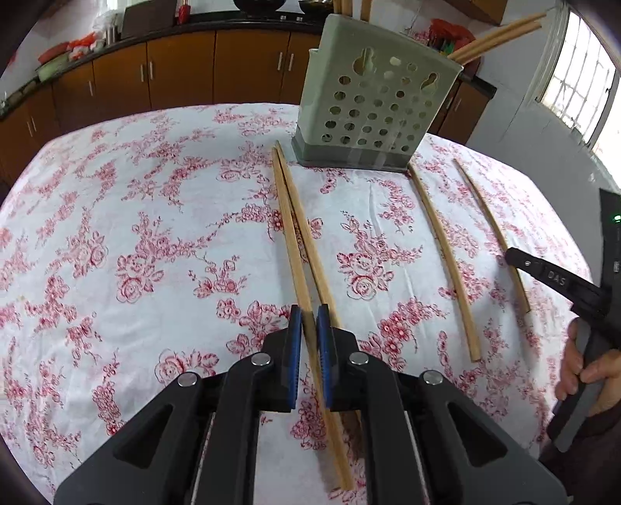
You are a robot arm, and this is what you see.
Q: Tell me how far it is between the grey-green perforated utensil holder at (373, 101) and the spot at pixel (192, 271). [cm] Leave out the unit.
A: 18.5
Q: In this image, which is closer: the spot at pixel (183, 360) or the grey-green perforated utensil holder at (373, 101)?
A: spot at pixel (183, 360)
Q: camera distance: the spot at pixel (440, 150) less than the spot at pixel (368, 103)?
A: No.
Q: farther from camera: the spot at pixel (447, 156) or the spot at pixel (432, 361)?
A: spot at pixel (447, 156)
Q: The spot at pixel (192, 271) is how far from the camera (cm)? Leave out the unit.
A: 12.9
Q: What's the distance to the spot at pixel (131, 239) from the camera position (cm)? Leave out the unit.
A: 13.0
